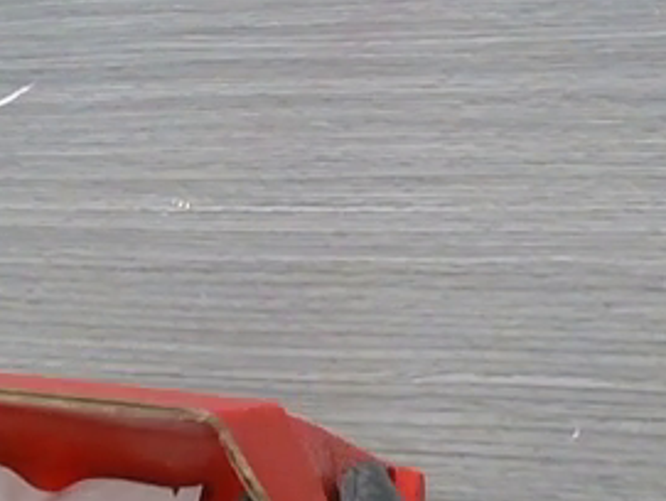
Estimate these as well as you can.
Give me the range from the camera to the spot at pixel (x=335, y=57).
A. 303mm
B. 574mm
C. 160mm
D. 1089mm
A

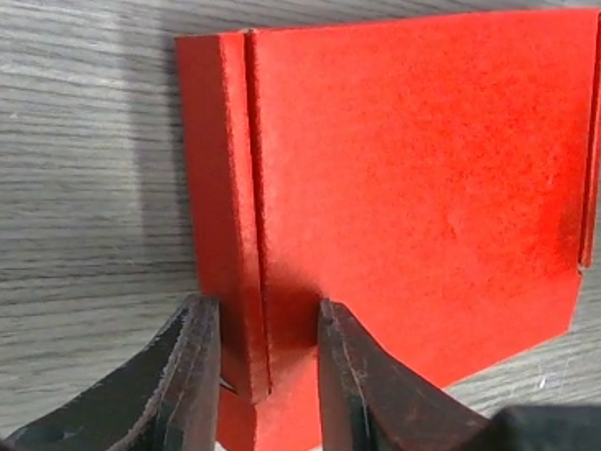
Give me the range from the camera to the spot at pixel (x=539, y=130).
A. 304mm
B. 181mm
B

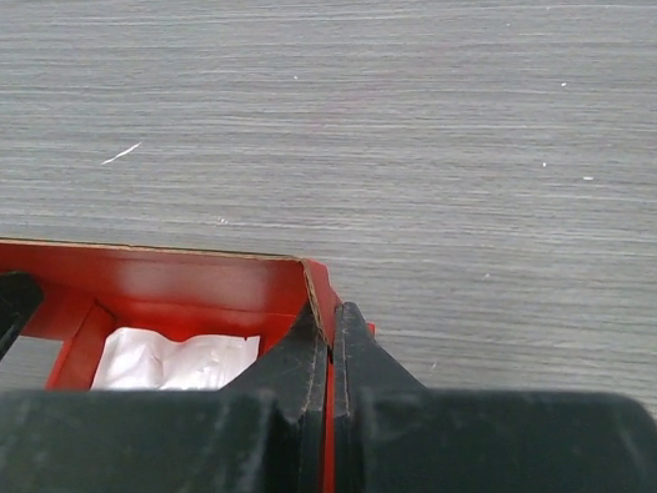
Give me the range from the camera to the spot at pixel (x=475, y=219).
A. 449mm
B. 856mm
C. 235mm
C

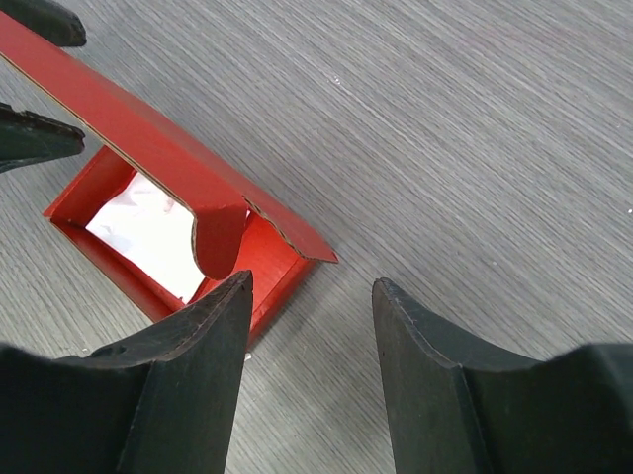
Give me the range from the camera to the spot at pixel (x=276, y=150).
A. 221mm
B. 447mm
A

